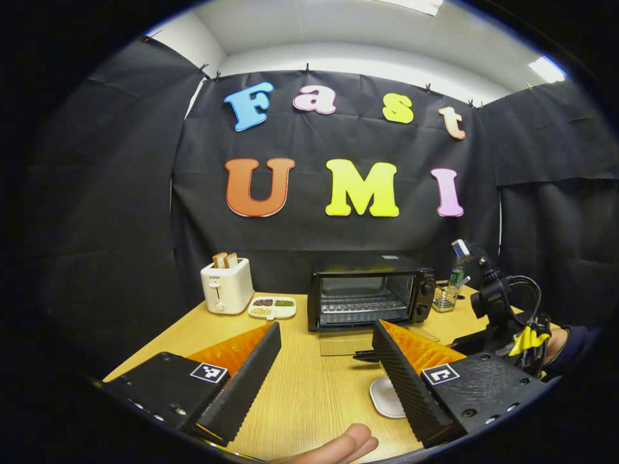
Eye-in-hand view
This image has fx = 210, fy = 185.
What's the range from the camera to the point at 443,336?
A) 7 in
B) 14 in
B)
Let me know whether the point at 457,188 is farther from the camera than 20 in.
A) Yes
B) No
A)
Nearer to camera: the point at 227,300, or the point at 371,183?
A) the point at 371,183
B) the point at 227,300
B)
